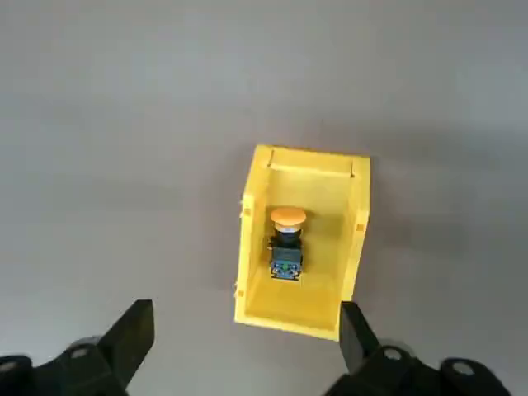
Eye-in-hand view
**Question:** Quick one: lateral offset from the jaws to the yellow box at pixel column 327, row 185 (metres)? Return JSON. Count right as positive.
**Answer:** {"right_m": 0.073}

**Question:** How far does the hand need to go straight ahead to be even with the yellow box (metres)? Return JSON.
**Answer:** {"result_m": 0.210}

